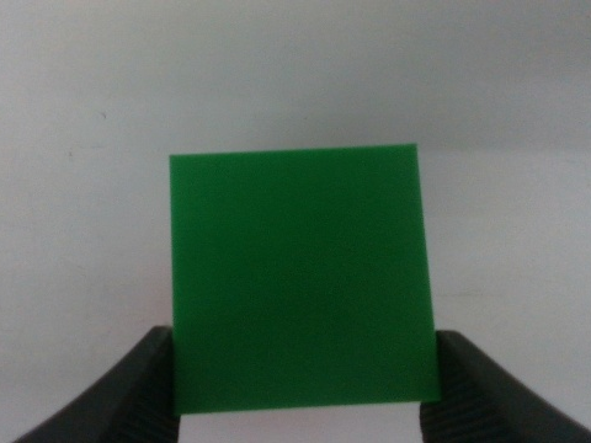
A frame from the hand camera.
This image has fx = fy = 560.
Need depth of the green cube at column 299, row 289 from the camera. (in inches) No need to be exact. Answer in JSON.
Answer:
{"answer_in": 4}
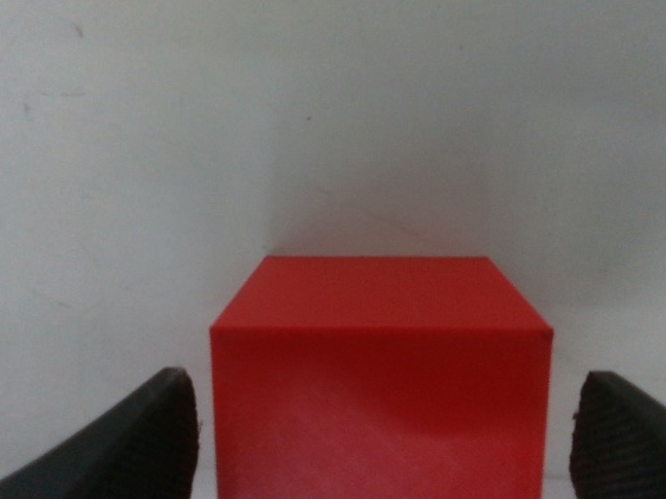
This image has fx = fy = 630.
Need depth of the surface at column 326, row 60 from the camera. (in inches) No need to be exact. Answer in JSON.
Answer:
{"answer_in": 5}
